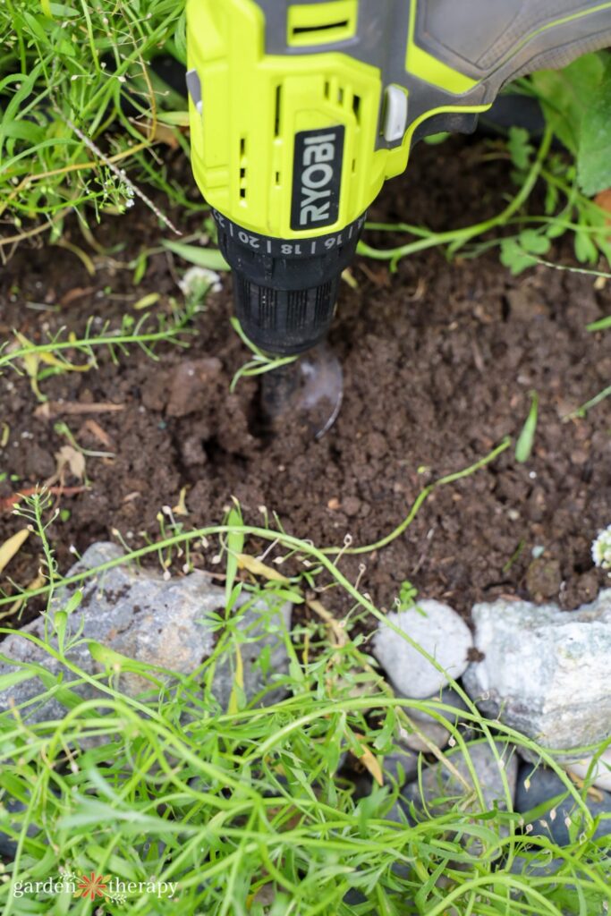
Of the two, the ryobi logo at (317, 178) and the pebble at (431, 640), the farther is the pebble.
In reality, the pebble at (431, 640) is 52 millimetres wide.
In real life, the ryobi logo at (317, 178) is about 44 millimetres long.
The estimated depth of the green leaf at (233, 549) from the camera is 702 millimetres.
